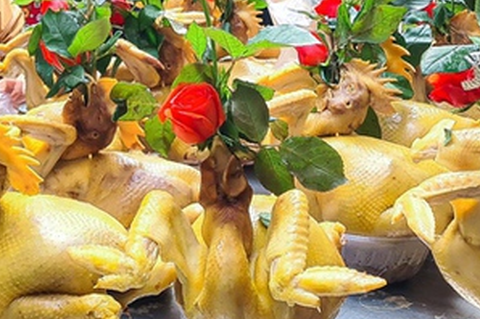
Q: Which is further off, the spot at pixel (134, 66) or the spot at pixel (213, 111)?
A: the spot at pixel (134, 66)
Q: How long would a straight line from the spot at pixel (71, 150) to the white plastic bowl at (385, 255) be? Round it. Say it as you would aloud.
A: fifty-one centimetres
Q: Find the depth of the spot at pixel (302, 153). Round it. Say it as you would aloud.
A: two hundred twenty-three centimetres
Q: Taking 400 centimetres as the threshold, is the white plastic bowl at (385, 255) beyond it from the camera?
A: no
